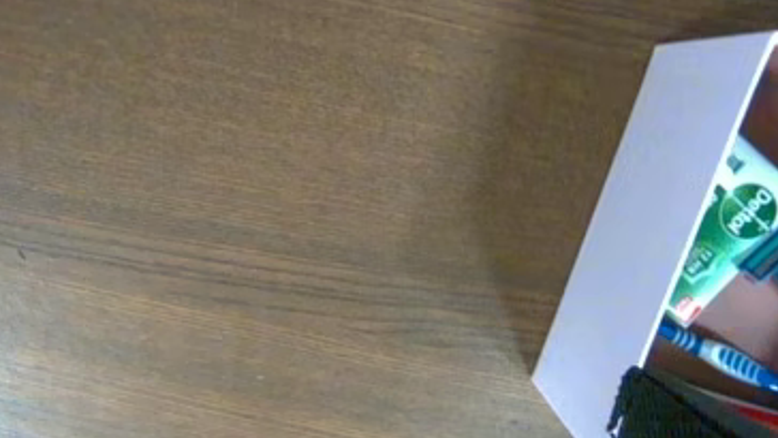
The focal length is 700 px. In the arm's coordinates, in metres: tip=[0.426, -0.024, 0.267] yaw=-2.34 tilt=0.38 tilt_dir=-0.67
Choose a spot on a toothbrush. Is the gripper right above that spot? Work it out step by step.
Toothbrush: pixel (714, 353)
Where the gripper would land: (311, 188)
Gap right in the picture ≈ 0.212 m
Gap up in the picture ≈ -0.082 m
Picture right, in the arm's axes = (cos(yaw), sin(yaw)) = (cos(-2.34), sin(-2.34)) = (-0.696, -0.718)
Picture up, in the arm's axes = (-sin(yaw), cos(yaw)) = (0.718, -0.696)
Move = gap right × picture right + gap up × picture up = 0.212 × (-0.696, -0.718) + (-0.082) × (0.718, -0.696) = (-0.206, -0.095) m
New position = tip + move = (0.426, -0.024) + (-0.206, -0.095) = (0.220, -0.119) m
Length of the move = √((-0.206)² + (-0.095)²) = 0.227 m
Lined up (within 0.02 m)? 0.227 ≥ 0.02, so no
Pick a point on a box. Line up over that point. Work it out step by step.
Box: pixel (776, 88)
Where the gripper would land: (311, 188)
Gap right in the picture ≈ 0.238 m
Gap up in the picture ≈ 0.056 m
Picture right, in the arm's axes = (cos(yaw), sin(yaw)) = (cos(-2.34), sin(-2.34)) = (-0.696, -0.718)
Picture up, in the arm's axes = (-sin(yaw), cos(yaw)) = (0.718, -0.696)
Move = gap right × picture right + gap up × picture up = 0.238 × (-0.696, -0.718) + 0.056 × (0.718, -0.696) = (-0.125, -0.210) m
New position = tip + move = (0.426, -0.024) + (-0.125, -0.210) = (0.301, -0.234) m
Length of the move = √((-0.125)² + (-0.210)²) = 0.244 m
Lined up before the move (within 0.02 m)? 0.244 ≥ 0.02, so no
